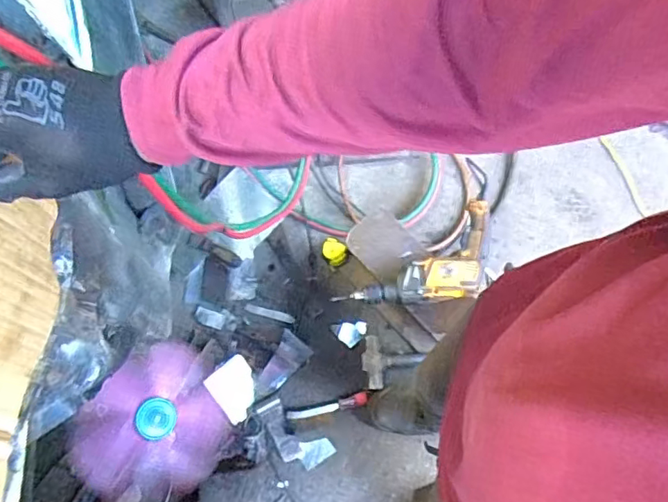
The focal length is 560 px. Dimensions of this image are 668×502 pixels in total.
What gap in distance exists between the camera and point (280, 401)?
4.407 ft

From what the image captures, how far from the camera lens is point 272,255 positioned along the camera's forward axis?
1.462 m

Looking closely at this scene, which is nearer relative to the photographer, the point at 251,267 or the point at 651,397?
the point at 651,397

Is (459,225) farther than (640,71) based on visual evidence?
Yes

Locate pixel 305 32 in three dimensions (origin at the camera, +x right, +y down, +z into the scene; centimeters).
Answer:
(-1.7, -12.9, 32.7)

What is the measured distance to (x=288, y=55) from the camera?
334mm

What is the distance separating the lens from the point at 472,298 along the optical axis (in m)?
1.159

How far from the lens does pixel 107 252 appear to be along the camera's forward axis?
1.979ft

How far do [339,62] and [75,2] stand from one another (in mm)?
369

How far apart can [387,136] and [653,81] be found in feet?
0.499

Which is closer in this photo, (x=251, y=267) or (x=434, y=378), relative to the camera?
(x=434, y=378)

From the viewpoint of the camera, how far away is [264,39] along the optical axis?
341mm

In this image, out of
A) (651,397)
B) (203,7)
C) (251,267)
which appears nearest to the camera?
(651,397)

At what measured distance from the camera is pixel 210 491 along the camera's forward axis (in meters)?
1.199

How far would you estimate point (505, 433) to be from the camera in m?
0.346

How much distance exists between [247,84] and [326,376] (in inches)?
42.90

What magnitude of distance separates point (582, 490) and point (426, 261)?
2.830ft

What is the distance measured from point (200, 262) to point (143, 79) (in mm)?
1092

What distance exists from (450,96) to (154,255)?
636 millimetres

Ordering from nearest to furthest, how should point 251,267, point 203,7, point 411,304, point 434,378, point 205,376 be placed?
point 434,378 → point 411,304 → point 205,376 → point 251,267 → point 203,7

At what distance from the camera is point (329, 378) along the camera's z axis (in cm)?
136.4

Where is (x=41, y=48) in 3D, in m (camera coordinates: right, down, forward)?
(-0.261, -0.181, 0.496)

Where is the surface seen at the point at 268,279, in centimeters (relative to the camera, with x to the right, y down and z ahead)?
(-17.1, 7.3, 144.8)
